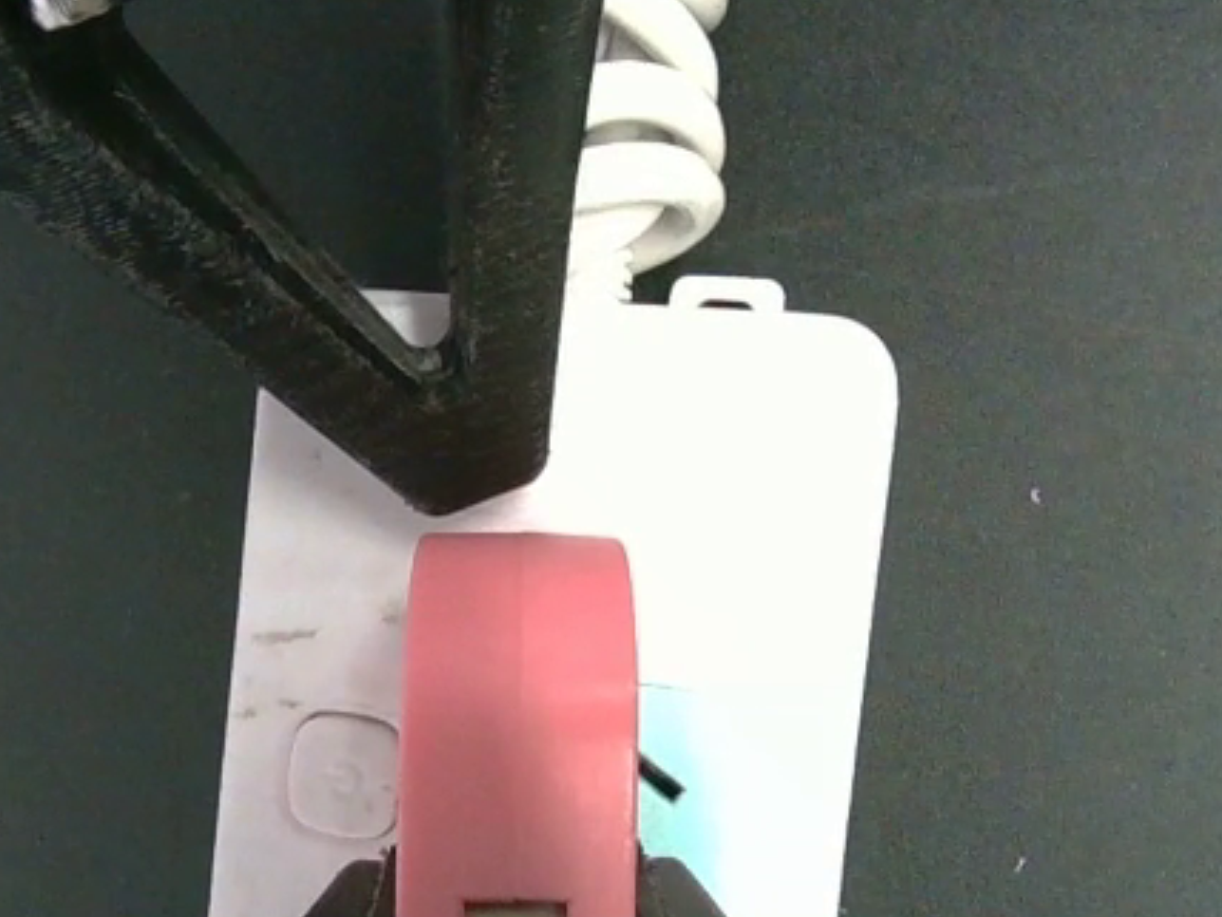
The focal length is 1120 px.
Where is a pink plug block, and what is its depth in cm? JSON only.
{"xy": [519, 670], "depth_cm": 7.6}
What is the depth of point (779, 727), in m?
0.12
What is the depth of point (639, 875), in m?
0.09
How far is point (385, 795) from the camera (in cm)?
13.6
